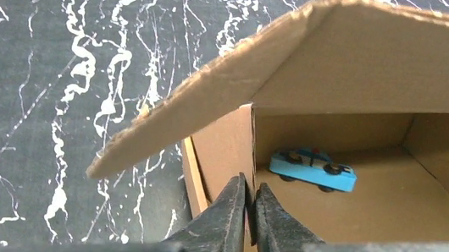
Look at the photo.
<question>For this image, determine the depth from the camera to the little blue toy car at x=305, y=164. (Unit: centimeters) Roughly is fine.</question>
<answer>32 centimeters</answer>
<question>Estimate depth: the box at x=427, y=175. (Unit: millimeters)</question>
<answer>351 millimeters</answer>
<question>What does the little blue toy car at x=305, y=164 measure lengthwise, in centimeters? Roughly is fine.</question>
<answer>8 centimeters</answer>
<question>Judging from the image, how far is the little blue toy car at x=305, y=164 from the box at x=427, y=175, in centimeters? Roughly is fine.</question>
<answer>14 centimeters</answer>
